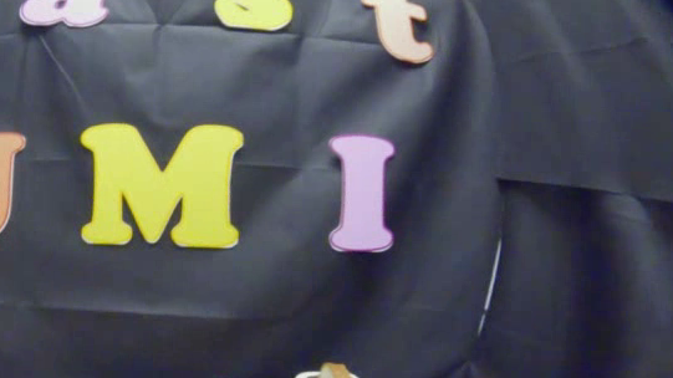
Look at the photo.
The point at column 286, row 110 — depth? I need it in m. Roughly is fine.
Maybe 0.84m.

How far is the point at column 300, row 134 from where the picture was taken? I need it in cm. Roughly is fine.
About 85cm.

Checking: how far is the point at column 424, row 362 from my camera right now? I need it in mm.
Somewhere near 932mm.

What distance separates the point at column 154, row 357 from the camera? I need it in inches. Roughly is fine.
Close to 29in.

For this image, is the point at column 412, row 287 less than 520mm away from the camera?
No

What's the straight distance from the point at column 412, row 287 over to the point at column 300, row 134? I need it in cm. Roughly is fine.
47cm or so.

